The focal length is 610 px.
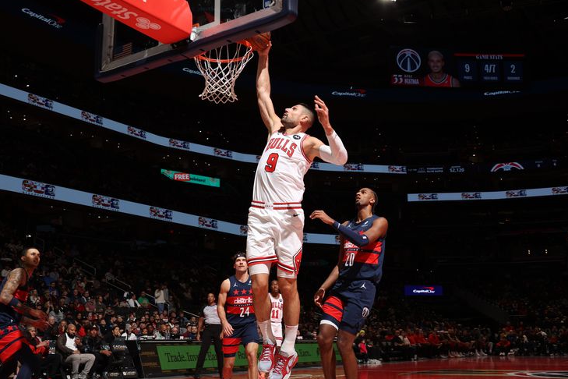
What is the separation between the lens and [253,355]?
29.4 feet

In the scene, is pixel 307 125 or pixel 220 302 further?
pixel 220 302

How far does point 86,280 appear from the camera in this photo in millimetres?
24335

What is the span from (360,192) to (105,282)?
21351 millimetres

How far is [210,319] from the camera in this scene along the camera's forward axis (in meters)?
13.8

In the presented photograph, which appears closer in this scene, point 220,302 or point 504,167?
point 220,302

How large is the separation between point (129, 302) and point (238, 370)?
22.6 ft

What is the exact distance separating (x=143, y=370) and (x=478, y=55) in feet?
96.2

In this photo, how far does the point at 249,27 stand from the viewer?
6.75 metres

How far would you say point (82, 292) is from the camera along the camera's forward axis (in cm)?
2189

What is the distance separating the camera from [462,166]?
40.6 metres

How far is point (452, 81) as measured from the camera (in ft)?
119

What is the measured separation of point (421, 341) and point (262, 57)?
24534 millimetres

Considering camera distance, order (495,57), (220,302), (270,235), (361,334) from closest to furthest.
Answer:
1. (270,235)
2. (220,302)
3. (361,334)
4. (495,57)

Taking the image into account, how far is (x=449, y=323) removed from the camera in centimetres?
3496

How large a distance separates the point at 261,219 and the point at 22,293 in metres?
3.44

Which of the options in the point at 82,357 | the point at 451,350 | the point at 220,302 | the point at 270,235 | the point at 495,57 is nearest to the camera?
the point at 270,235

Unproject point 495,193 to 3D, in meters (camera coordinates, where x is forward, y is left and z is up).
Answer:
(40.19, -13.91, -0.23)

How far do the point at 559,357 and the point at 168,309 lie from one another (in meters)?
17.1

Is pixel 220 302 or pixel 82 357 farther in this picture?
pixel 82 357

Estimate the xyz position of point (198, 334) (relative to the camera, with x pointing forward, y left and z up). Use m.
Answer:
(15.73, 2.23, -3.76)

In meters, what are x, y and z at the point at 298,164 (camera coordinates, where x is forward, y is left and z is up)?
(5.88, -0.14, 0.24)

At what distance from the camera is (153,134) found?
32724 millimetres
